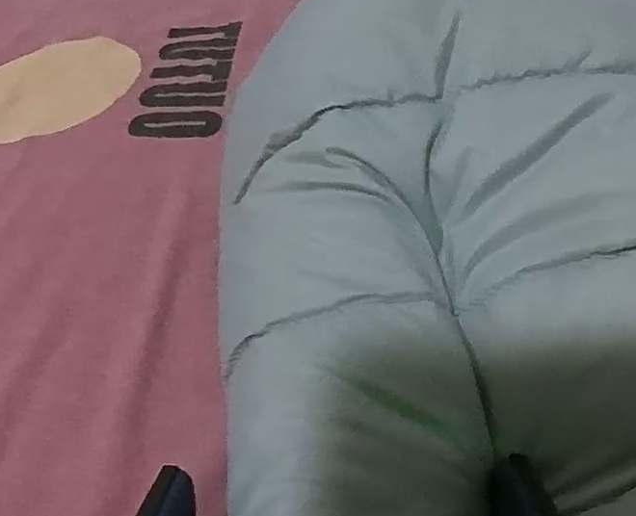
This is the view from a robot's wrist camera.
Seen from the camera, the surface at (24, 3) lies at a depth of 37 cm.
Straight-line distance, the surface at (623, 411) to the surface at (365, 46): 11 cm.
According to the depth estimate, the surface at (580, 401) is 10 cm from the camera.
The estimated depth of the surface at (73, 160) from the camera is 24 cm.
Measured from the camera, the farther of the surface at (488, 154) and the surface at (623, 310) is the surface at (488, 154).
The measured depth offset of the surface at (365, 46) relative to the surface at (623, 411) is 5 cm.
